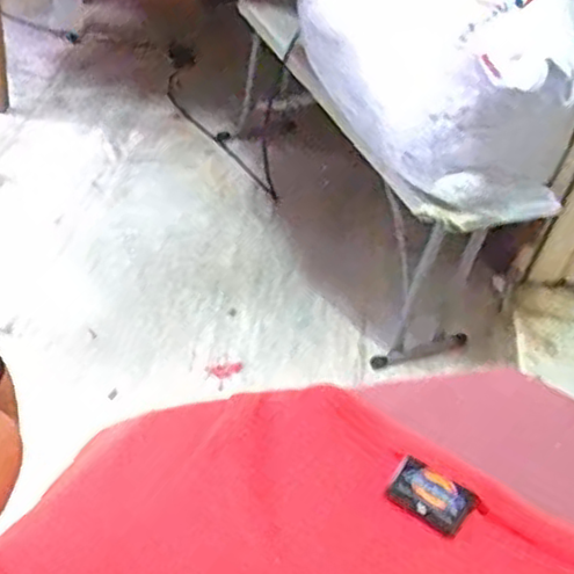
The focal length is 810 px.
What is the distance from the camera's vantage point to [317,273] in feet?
5.778

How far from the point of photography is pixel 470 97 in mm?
1226

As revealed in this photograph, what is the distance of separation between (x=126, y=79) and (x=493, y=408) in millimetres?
1937

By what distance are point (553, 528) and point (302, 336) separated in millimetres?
1181

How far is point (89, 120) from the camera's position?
1.971 metres

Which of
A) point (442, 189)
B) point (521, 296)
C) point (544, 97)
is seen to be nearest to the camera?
point (544, 97)

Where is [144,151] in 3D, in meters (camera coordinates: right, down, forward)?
(-0.371, -0.353, 2.075)

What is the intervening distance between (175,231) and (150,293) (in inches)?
7.95

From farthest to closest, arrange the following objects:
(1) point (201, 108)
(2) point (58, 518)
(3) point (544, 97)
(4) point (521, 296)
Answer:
(1) point (201, 108) > (4) point (521, 296) > (3) point (544, 97) > (2) point (58, 518)

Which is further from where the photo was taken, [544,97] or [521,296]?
[521,296]

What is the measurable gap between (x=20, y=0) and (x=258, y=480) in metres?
2.301

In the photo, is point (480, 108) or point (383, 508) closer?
point (383, 508)

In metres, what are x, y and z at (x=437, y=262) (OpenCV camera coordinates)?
(0.271, -0.044, 1.465)

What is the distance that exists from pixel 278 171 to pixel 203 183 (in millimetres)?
209

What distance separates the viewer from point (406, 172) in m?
1.349

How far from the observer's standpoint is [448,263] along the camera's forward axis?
57.34 inches

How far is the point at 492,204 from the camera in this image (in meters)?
1.348

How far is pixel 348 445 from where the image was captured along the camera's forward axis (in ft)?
1.414

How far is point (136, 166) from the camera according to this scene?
200.5 centimetres

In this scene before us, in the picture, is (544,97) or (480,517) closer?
(480,517)

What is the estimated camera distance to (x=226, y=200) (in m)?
1.843

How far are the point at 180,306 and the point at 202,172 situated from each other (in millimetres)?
468

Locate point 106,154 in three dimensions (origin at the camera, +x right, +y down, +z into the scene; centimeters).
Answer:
(-42.8, -31.3, 188.3)
